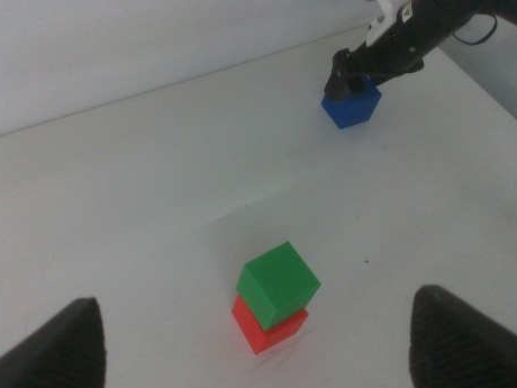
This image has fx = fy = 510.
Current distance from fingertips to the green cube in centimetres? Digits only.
30.6
